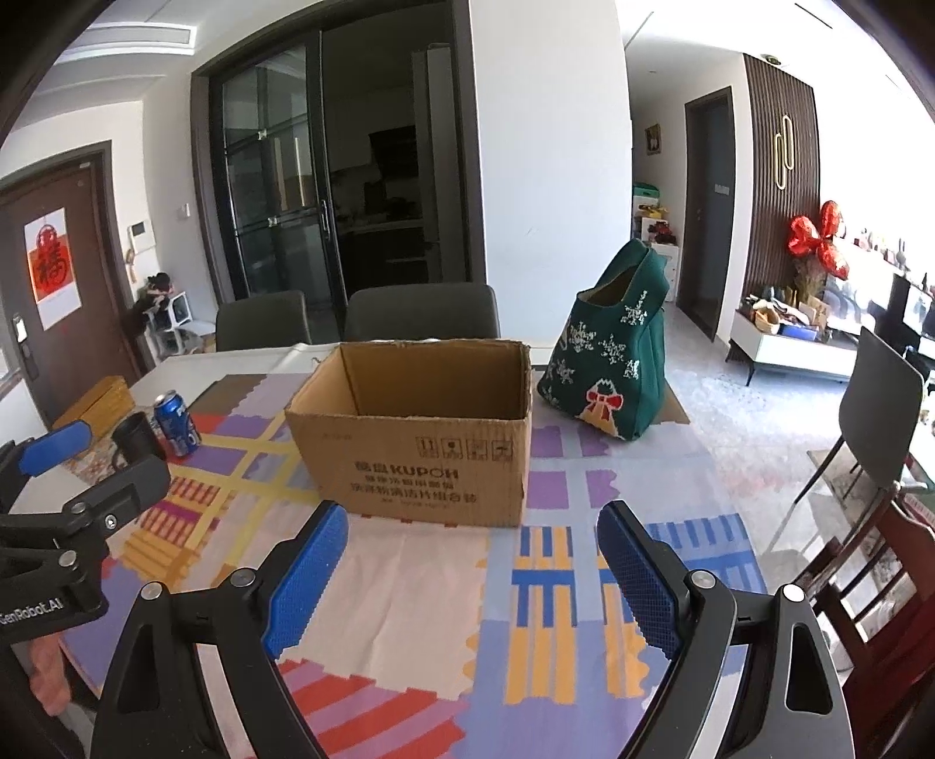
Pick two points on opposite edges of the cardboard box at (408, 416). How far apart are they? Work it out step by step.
True size ≈ 20.3 cm
Edge pixels: (408, 343), (408, 518)
Size in the image = 518 - 343 = 175 px
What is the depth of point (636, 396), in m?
0.427
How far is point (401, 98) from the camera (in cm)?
235.6
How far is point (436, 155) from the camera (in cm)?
134.4
